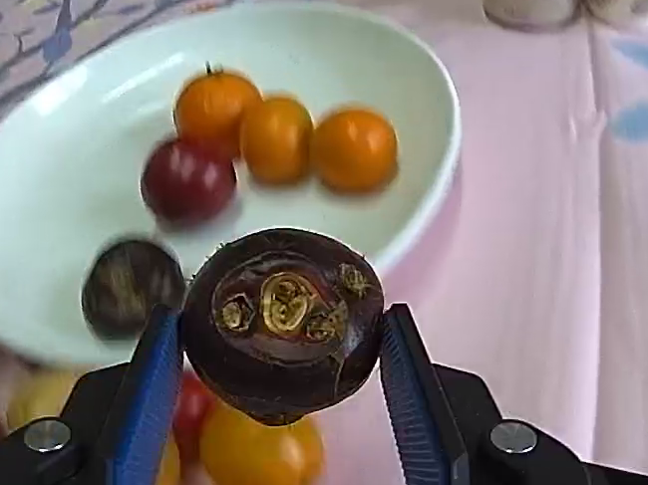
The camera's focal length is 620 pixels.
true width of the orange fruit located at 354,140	36 millimeters.
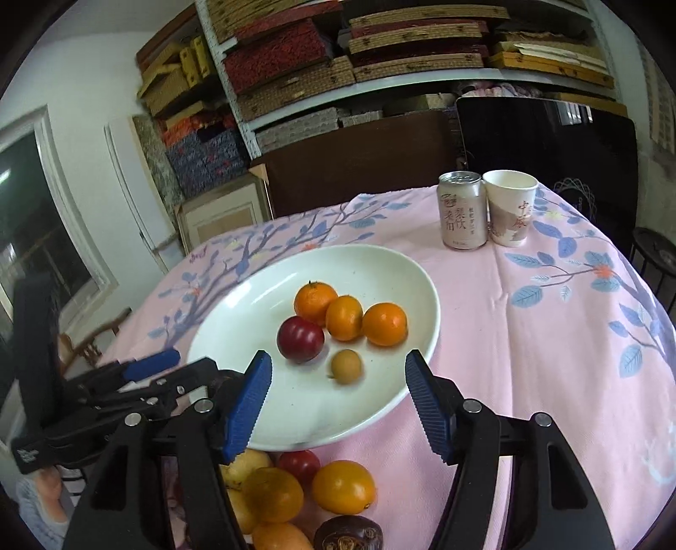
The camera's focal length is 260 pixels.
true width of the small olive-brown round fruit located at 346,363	25 millimeters.
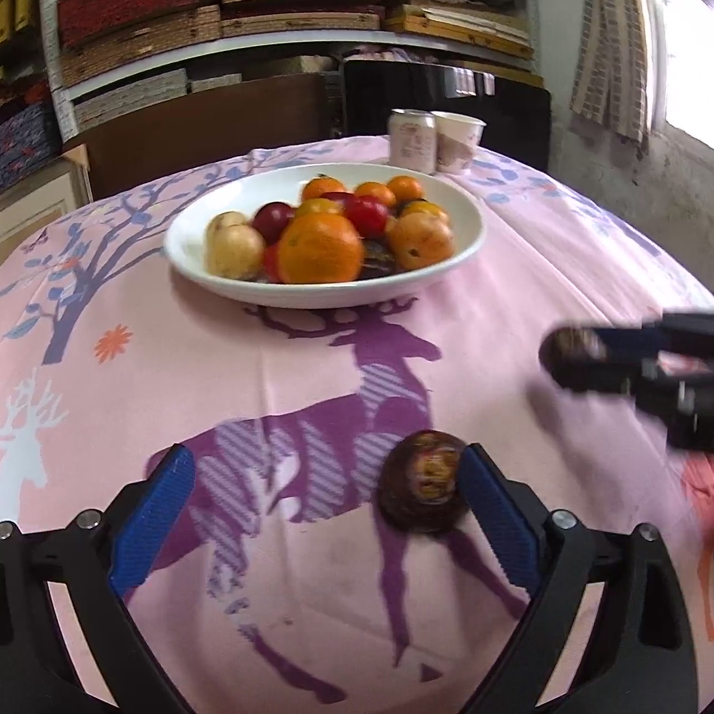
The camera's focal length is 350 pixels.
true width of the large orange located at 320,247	46 millimeters.
